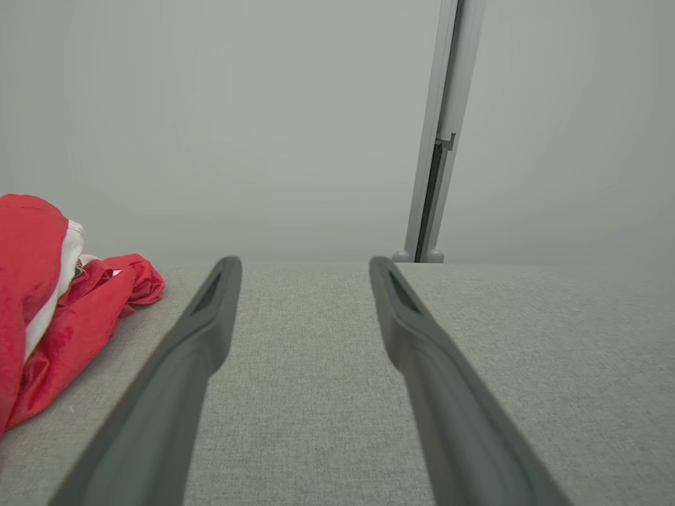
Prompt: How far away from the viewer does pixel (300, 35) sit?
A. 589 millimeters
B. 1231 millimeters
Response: A.

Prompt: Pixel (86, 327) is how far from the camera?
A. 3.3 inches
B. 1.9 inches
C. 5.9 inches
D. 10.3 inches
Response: D.

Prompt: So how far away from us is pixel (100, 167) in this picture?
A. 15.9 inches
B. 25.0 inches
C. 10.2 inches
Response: B.

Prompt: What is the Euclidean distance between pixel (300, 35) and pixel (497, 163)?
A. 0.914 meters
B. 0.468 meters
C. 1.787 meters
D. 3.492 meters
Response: B.

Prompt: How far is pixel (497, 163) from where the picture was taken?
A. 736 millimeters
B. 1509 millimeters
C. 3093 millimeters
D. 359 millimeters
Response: A.

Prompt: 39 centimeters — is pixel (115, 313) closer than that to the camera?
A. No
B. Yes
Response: B.

